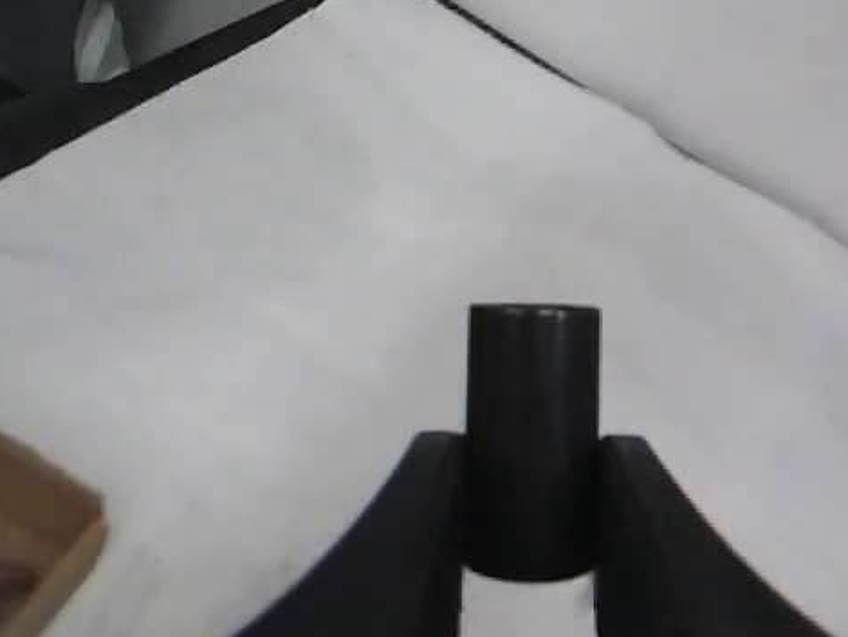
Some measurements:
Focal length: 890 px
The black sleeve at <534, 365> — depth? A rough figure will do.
11 centimeters
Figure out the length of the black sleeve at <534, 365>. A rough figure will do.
3 centimeters
